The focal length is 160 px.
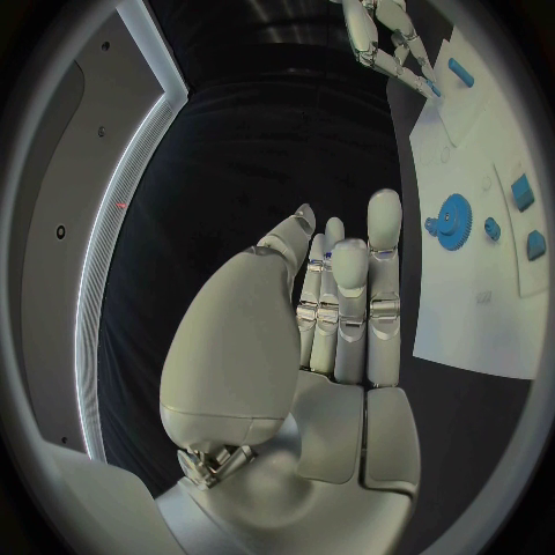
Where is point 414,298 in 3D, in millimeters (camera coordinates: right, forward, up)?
(235, 215, -28)

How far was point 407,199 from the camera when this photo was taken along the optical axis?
26.3cm

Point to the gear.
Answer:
[453,217]

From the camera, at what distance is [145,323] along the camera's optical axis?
2.205 feet

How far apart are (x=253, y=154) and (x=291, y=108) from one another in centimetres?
35.9

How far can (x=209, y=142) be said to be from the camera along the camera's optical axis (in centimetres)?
76.8

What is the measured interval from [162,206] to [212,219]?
414 millimetres

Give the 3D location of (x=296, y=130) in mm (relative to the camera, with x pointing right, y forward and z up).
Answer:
(88, 697, 634)

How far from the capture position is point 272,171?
2.237 feet

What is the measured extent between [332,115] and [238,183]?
626 millimetres

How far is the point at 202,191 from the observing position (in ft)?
2.376

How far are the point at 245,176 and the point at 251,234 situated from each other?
256mm

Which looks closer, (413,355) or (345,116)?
(413,355)

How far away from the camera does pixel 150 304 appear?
68.2 centimetres

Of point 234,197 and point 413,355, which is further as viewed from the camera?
point 234,197

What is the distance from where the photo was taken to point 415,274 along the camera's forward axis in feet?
0.732

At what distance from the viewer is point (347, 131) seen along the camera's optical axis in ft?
2.174
